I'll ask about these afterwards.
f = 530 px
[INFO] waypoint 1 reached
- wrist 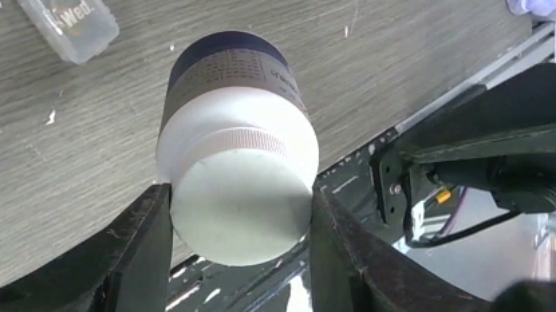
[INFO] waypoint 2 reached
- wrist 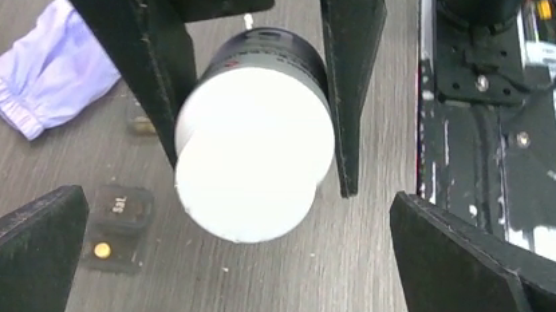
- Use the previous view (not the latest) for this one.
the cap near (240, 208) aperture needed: 3.6 cm
